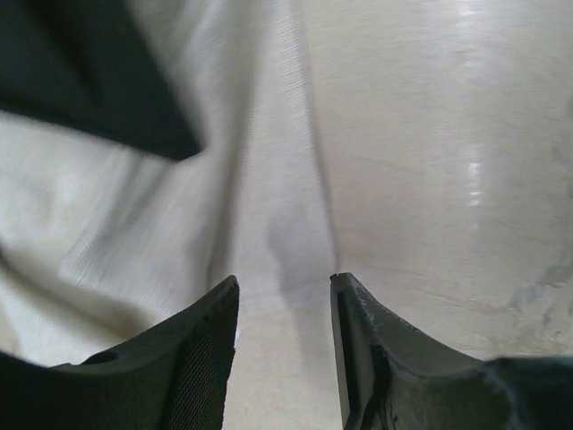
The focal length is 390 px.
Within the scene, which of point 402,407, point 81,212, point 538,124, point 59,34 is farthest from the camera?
point 81,212

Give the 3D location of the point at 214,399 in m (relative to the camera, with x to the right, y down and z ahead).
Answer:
(-0.020, 0.052, 0.108)

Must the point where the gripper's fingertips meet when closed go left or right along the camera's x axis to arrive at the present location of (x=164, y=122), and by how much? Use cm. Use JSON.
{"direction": "left", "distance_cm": 4.4}

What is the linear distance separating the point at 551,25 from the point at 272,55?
0.108 meters

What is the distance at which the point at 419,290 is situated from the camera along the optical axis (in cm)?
17.5

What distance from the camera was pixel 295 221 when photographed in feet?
0.566

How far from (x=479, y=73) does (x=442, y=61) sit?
1.6 cm

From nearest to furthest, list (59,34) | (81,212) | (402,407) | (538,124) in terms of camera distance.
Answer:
(402,407) → (59,34) → (538,124) → (81,212)

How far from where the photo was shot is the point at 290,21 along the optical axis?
151 mm

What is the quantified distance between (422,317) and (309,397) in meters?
0.072

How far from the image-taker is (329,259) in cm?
17.5

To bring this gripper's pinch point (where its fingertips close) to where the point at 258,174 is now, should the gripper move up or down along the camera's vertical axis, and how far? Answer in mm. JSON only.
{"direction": "up", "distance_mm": 44}

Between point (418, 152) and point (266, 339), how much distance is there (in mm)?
114

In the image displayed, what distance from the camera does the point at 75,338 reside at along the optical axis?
17.5 centimetres

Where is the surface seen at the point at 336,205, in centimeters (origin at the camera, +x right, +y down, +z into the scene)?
(2.2, -0.4, 16.8)

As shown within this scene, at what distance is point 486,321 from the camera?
0.175 metres

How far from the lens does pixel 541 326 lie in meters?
0.173

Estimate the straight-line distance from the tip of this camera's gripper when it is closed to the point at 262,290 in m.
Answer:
0.039

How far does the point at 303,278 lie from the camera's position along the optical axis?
179mm

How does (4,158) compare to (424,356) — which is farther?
(4,158)

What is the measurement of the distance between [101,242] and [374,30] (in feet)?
0.467

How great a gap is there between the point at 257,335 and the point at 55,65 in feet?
0.452

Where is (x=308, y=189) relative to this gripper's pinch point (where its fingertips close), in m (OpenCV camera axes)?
(0.008, -0.038, 0.020)

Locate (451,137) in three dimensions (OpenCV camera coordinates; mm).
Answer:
(69, -32, 155)

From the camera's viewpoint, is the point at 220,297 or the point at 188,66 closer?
the point at 220,297

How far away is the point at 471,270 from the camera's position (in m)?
0.169

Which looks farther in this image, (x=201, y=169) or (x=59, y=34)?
(x=201, y=169)
